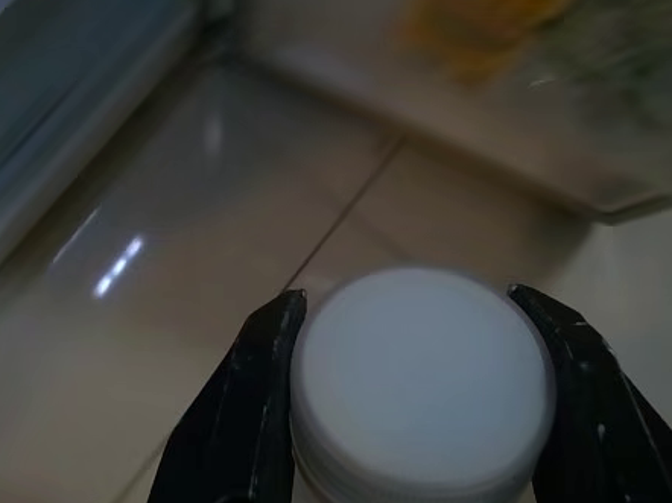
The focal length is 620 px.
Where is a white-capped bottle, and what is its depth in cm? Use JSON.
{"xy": [418, 386], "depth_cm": 7.8}
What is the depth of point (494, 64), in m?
0.359
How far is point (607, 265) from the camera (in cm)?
83.8
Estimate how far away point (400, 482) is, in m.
0.071
